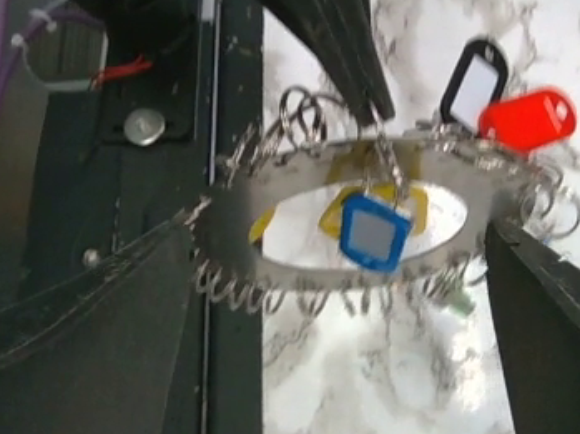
If the blue tag located at (x=374, y=233) and the red tag located at (x=525, y=122) exchange spots in this image, where does the blue tag located at (x=374, y=233) sit relative to the red tag located at (x=525, y=122), right or left? right
Starting at the blue tag located at (x=374, y=233) and applying the offset to the red tag located at (x=525, y=122) twice, on which side of the red tag located at (x=525, y=122) do you land, right or left? right
